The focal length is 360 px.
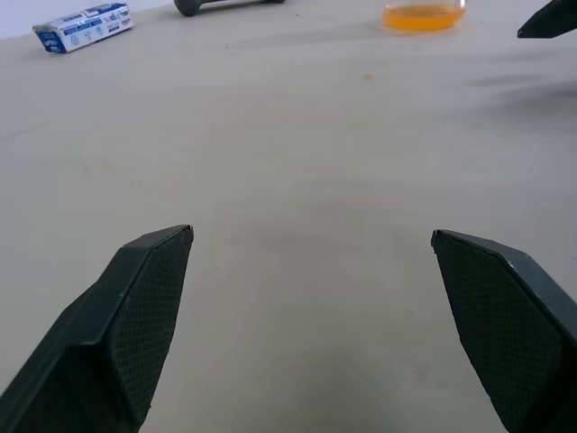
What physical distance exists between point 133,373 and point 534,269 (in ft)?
0.26

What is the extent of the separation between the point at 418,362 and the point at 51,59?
0.52m

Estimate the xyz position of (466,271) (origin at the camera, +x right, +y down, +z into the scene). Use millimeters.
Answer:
(43, 12, 85)

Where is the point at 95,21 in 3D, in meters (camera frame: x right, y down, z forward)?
(-0.269, -0.281, 0.492)

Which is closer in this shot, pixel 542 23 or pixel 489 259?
pixel 489 259

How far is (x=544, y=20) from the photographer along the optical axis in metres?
0.26

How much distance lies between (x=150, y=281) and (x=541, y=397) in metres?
0.07

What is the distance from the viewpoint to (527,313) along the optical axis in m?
0.06

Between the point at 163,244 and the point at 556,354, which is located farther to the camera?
the point at 163,244

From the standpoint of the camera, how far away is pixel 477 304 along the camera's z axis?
0.260 feet

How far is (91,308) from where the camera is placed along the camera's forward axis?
0.200ft

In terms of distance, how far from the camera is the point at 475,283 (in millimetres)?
80

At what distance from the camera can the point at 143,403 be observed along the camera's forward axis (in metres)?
0.07

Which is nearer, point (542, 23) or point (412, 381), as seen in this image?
point (412, 381)

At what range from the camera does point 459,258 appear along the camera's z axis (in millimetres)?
89

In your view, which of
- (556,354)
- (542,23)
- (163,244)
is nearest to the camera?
(556,354)

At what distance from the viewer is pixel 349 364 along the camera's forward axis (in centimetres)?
9.9

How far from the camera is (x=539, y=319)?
0.06m

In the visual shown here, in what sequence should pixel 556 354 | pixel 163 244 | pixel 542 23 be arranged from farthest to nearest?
pixel 542 23
pixel 163 244
pixel 556 354

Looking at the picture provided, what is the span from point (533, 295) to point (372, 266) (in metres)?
0.07

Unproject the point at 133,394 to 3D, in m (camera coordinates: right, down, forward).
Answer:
(-0.028, 0.032, 0.064)

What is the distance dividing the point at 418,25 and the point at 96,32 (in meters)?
0.43

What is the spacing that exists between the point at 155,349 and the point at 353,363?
0.181 feet
